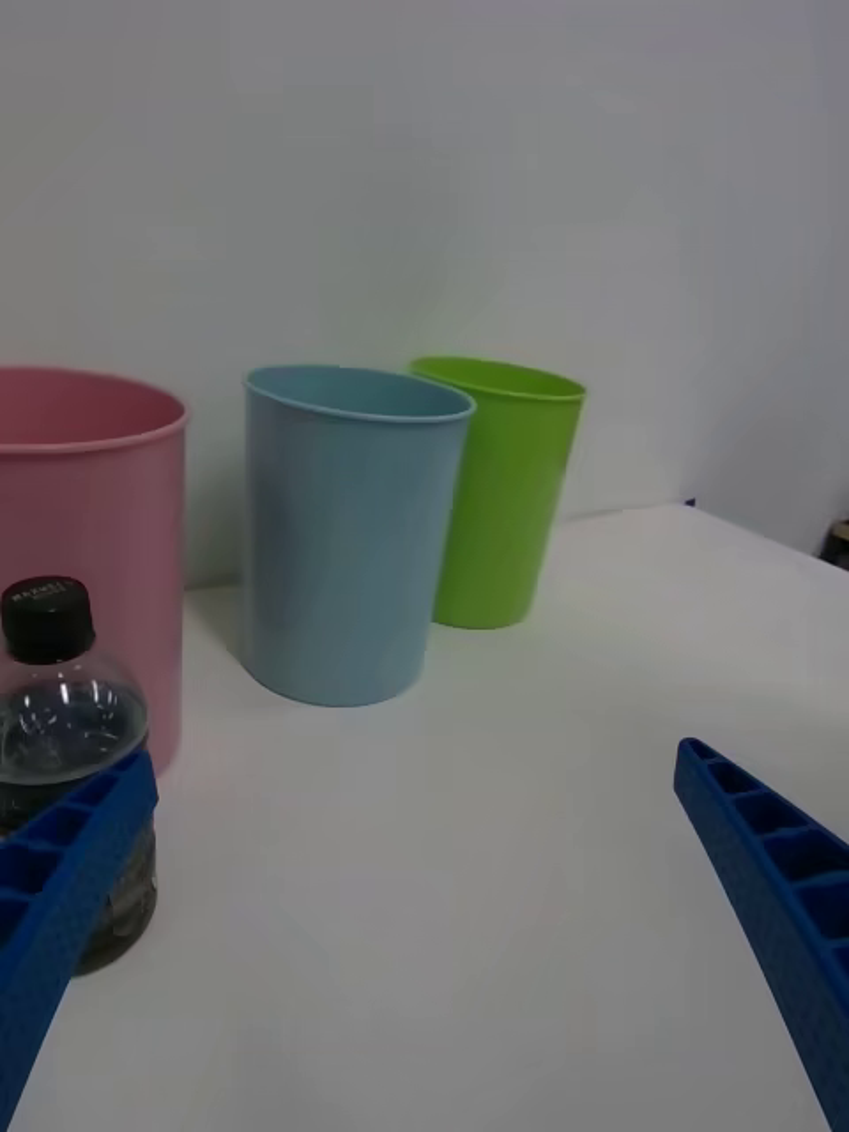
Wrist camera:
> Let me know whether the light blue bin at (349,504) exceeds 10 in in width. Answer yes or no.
no
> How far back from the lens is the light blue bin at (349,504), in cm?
~44.8 cm
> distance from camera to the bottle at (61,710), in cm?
~26.6 cm
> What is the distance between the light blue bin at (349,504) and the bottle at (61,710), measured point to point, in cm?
~22.6 cm
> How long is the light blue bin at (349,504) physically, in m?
~0.264 m
